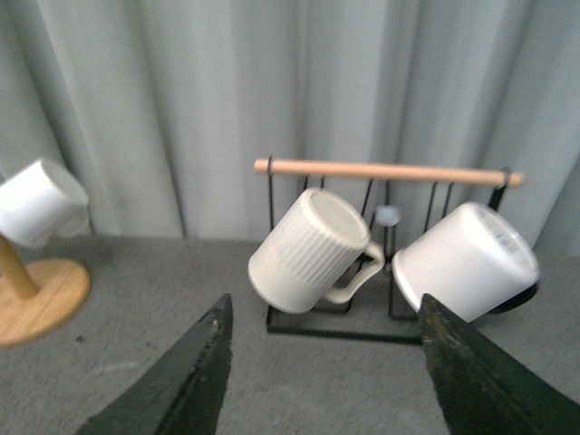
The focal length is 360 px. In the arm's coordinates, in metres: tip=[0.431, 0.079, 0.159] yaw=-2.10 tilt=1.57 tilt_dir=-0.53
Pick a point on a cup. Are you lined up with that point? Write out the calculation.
Cup: at (43, 199)
Spot straight below the gripper: below the picture
Gap right in the picture ≈ -0.256 m
Gap up in the picture ≈ 0.240 m
Picture right, in the arm's axes = (cos(yaw), sin(yaw)) = (cos(-2.10), sin(-2.10)) = (-0.505, -0.863)
Picture up, in the arm's axes = (-sin(yaw), cos(yaw)) = (0.863, -0.505)
Move = gap right × picture right + gap up × picture up = -0.256 × (-0.505, -0.863) + 0.240 × (0.863, -0.505) = (0.336, 0.100) m
New position = tip + move = (0.431, 0.079) + (0.336, 0.100) = (0.767, 0.179) m
Distance to move = √(0.336² + 0.100²) = 0.351 m
Lined up (within 0.02 m)? 0.351 ≥ 0.02, so no
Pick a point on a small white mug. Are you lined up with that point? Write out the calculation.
Small white mug: at (321, 236)
Spot straight below the gripper: below the picture
Gap right in the picture ≈ 0.013 m
Gap up in the picture ≈ 0.174 m
Picture right, in the arm's axes = (cos(yaw), sin(yaw)) = (cos(-2.10), sin(-2.10)) = (-0.505, -0.863)
Picture up, in the arm's axes = (-sin(yaw), cos(yaw)) = (0.863, -0.505)
Move = gap right × picture right + gap up × picture up = 0.013 × (-0.505, -0.863) + 0.174 × (0.863, -0.505) = (0.144, -0.099) m
New position = tip + move = (0.431, 0.079) + (0.144, -0.099) = (0.575, -0.020) m
Distance to move = √(0.144² + (-0.099)²) = 0.175 m
Lined up (within 0.02 m)? 0.175 ≥ 0.02, so no
